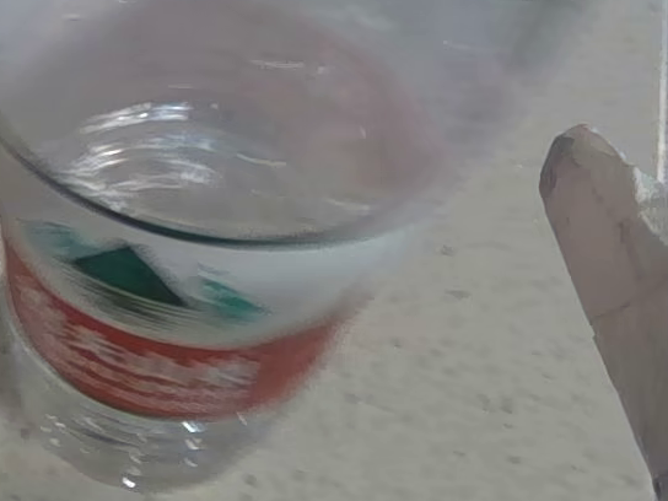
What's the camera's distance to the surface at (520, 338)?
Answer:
21.4 centimeters
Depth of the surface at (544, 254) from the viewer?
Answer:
23.0 centimeters
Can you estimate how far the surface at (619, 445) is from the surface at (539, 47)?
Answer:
13.0 centimeters
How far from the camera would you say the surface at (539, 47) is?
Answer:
27.3 centimeters
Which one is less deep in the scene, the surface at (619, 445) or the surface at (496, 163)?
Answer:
The surface at (619, 445)
